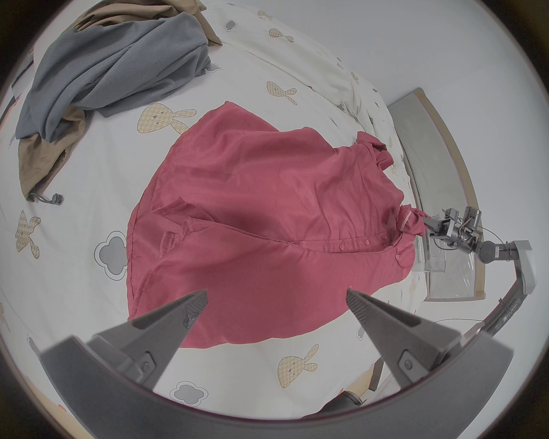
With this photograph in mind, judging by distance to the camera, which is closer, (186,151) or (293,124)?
(186,151)

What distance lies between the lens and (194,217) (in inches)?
5.60

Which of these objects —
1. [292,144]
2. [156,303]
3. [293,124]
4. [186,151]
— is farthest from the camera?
[293,124]

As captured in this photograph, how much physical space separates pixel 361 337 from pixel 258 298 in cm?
30.1

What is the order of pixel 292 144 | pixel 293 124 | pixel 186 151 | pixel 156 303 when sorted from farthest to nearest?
pixel 293 124 > pixel 292 144 > pixel 186 151 > pixel 156 303

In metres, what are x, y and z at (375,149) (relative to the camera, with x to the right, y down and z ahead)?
(0.303, -0.210, 0.366)

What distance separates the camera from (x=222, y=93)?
200 millimetres

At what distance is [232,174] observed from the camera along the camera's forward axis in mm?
175

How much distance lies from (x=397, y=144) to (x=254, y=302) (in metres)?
0.86

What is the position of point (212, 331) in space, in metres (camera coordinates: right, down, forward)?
(-0.058, 0.105, 0.113)

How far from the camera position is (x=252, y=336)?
12.4 centimetres

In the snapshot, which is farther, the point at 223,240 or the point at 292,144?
the point at 292,144

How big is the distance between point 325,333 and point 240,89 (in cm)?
46.3

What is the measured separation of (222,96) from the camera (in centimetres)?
19.9

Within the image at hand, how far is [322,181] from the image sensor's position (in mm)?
231

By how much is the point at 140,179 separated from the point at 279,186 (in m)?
0.17

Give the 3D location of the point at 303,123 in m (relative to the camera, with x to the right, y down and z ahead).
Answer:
(0.064, -0.209, 0.284)

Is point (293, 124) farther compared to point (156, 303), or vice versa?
point (293, 124)

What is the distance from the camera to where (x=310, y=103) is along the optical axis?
0.33m

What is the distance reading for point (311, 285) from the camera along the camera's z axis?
17.6cm

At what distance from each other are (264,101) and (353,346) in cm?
53.4

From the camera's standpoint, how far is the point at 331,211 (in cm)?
25.3

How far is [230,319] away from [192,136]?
0.21 m
